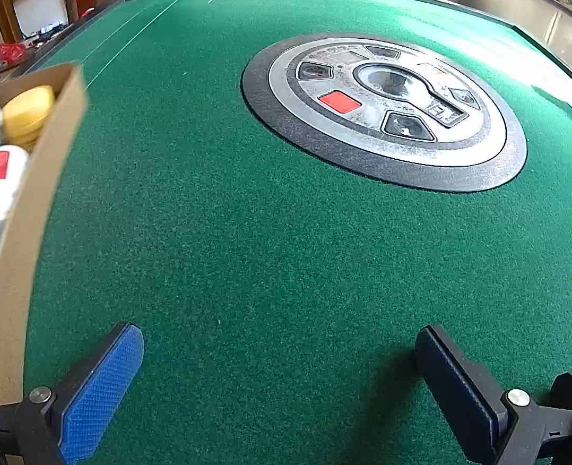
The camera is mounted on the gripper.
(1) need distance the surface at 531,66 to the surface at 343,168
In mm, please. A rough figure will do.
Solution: 413 mm
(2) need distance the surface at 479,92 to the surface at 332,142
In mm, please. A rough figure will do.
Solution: 175 mm
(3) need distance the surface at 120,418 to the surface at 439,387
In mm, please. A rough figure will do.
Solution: 110 mm
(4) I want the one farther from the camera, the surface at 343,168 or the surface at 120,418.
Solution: Looks like the surface at 343,168.
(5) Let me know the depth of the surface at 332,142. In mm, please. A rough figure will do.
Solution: That's 180 mm.
